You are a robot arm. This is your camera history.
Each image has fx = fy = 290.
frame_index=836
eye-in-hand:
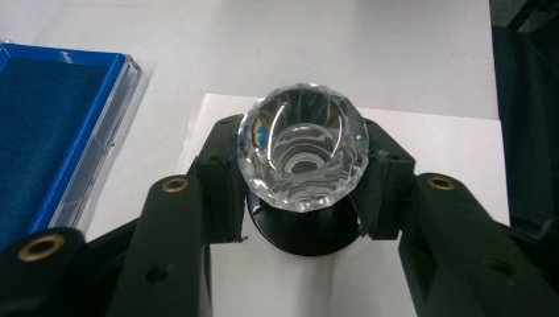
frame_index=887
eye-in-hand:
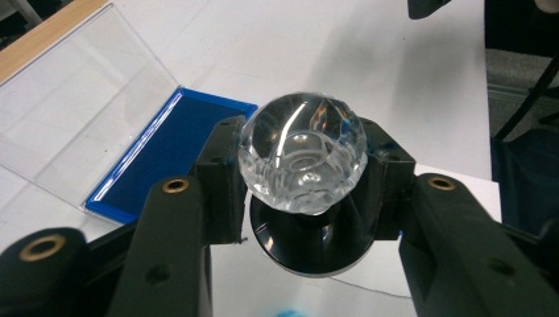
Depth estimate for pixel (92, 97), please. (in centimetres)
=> 23.8 centimetres or so.
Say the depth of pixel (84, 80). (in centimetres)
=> The depth is 21.7 centimetres.
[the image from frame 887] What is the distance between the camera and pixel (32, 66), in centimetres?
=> The depth is 18.3 centimetres.
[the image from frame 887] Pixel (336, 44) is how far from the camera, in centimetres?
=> I'd estimate 32.4 centimetres.
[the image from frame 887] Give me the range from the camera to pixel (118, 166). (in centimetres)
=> Somewhere near 22.4 centimetres.
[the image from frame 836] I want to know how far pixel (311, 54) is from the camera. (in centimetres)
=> Depth: 16.1 centimetres.
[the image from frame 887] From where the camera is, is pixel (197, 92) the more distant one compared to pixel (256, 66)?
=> no
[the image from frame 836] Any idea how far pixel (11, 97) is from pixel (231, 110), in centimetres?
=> I'd say 12.3 centimetres.
